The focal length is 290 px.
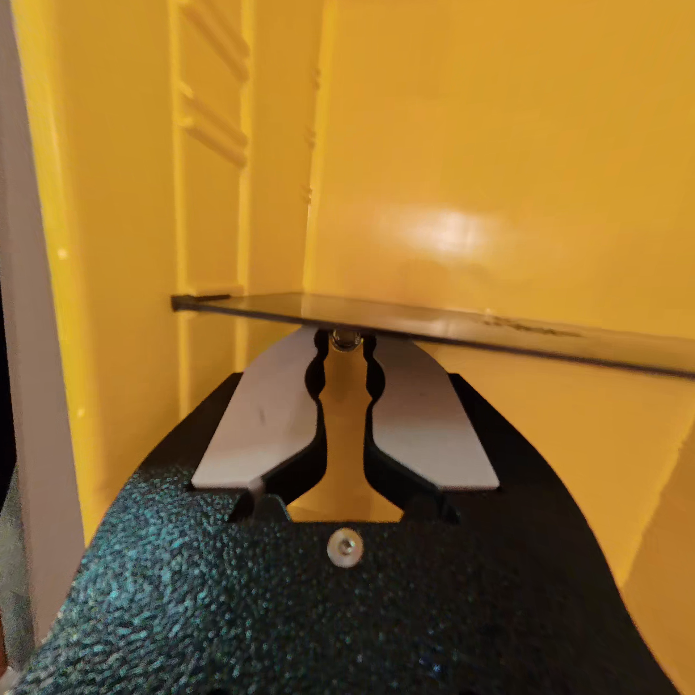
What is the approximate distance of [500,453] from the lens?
69 millimetres

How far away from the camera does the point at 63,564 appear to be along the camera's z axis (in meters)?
0.24

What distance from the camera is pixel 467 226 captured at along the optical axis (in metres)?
0.13

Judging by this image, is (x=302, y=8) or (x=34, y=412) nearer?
(x=302, y=8)

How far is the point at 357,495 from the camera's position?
0.17 m

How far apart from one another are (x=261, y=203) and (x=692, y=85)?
0.524 ft

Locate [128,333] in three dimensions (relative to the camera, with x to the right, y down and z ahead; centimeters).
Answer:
(-5.1, -0.3, 6.8)

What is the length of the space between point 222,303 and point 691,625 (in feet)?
0.71

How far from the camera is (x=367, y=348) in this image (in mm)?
116

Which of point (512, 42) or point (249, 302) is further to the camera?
point (512, 42)

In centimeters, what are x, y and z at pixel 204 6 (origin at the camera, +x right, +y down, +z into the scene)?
(-3.4, -8.2, 7.0)

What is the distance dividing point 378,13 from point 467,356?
0.15 m

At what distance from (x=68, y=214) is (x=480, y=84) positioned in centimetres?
14.6

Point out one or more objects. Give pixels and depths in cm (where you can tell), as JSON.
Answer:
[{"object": "yellow bin", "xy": [489, 150], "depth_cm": 12.0}, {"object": "dark divider", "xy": [432, 319]}]

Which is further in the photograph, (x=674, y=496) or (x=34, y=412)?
(x=34, y=412)

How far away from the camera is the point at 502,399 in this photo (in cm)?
14.2

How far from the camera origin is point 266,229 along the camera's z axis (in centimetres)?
11.0

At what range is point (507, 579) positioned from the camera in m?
0.04
